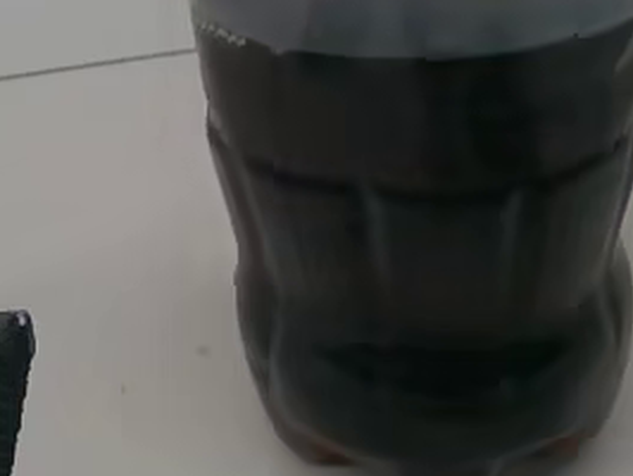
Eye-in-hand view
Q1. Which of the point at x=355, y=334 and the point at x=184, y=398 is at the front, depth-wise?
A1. The point at x=355, y=334 is nearer the lens.

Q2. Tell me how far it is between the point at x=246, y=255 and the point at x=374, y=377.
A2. Around 2.9 cm.

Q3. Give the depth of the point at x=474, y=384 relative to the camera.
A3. 13.7 cm or so.

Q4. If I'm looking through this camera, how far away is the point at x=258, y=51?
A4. The camera is 11.9 cm from the point at x=258, y=51.

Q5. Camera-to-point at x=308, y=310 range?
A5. The point at x=308, y=310 sits about 14.0 cm away.

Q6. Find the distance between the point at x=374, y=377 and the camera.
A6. That's 13.9 cm.

